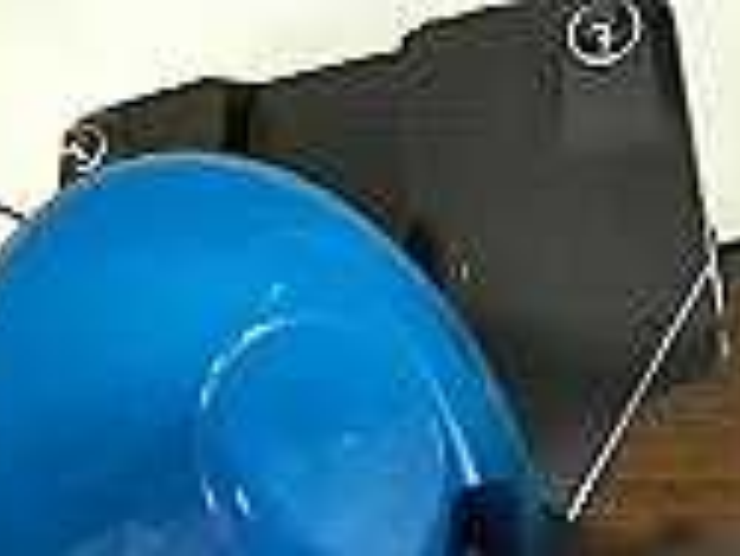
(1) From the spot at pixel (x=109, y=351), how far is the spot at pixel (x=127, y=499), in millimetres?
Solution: 51 millimeters
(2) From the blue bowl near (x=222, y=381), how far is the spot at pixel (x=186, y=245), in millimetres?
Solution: 54 millimeters
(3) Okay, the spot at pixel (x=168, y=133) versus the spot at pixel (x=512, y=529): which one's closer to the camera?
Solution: the spot at pixel (x=512, y=529)
